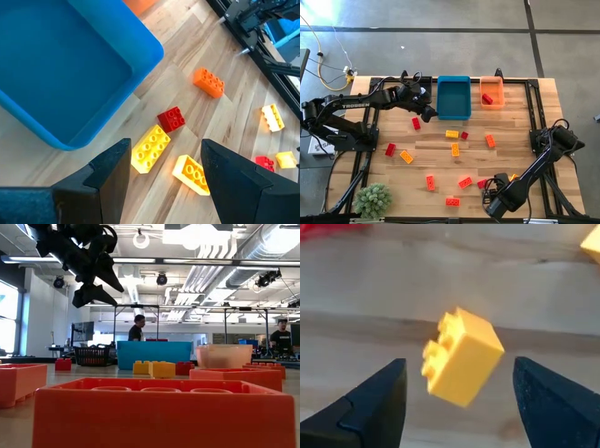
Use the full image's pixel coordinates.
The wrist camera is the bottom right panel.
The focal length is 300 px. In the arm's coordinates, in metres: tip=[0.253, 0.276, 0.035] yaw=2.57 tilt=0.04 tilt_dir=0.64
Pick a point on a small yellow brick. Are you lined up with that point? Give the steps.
Small yellow brick: pixel (462, 354)
Going straight down, the gripper lands at: (461, 354)
Gap right in the image ≈ 0.001 m
Gap up in the image ≈ 0.000 m
Image right, in the arm's axes = (cos(yaw), sin(yaw)) = (cos(2.57), sin(2.57)) = (-0.841, 0.541)
Image up, in the arm's axes = (-sin(yaw), cos(yaw)) = (-0.541, -0.841)
Move = gap right * image right + gap up * image up = 0.001 * (-0.841, 0.541) + 0.000 * (-0.541, -0.841) = (-0.001, 0.001) m
Goal = tip + move = (0.253, 0.276) + (-0.001, 0.001) = (0.252, 0.277) m
Distance to move = sqrt((-0.001)^2 + 0.001^2) = 0.001 m
Lined up (within 0.02 m)? 0.001 < 0.02, so yes
